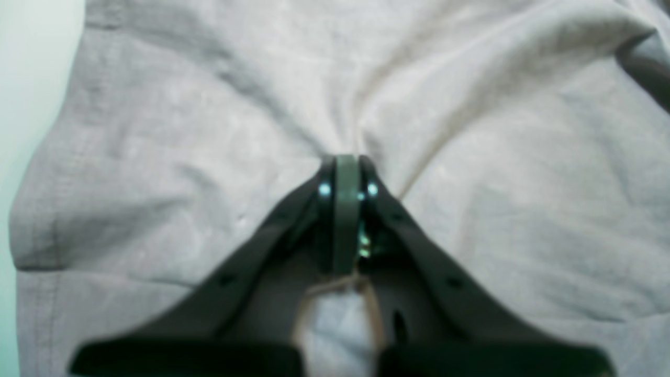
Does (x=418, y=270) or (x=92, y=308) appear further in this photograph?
(x=92, y=308)

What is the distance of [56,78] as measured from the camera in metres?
0.118

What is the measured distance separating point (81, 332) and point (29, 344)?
0.060 ft

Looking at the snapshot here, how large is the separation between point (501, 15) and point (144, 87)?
0.550 ft

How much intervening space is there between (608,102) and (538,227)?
0.072 metres

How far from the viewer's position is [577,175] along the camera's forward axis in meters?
0.133

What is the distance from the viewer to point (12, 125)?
111 mm

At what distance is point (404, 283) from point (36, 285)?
0.143m

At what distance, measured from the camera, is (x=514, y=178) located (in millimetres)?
130

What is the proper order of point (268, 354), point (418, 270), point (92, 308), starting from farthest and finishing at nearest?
point (92, 308) > point (418, 270) > point (268, 354)

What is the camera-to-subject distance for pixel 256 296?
63mm

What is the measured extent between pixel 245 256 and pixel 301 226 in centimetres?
1.9

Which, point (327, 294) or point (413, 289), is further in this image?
point (327, 294)

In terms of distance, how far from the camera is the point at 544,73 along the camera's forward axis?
5.36 inches

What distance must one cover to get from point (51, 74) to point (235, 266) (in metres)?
0.127

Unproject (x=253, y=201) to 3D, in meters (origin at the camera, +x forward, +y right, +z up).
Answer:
(0.121, -0.037, -0.004)

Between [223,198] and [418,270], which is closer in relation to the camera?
[418,270]

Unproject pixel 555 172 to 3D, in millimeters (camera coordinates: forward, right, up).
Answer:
(133, 101, 9)

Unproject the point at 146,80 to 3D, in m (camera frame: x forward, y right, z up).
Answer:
(0.124, -0.085, 0.049)

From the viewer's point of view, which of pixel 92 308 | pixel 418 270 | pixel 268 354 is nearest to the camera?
pixel 268 354

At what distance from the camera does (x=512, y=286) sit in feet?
0.408

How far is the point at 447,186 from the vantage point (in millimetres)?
128

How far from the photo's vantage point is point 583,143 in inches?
5.29
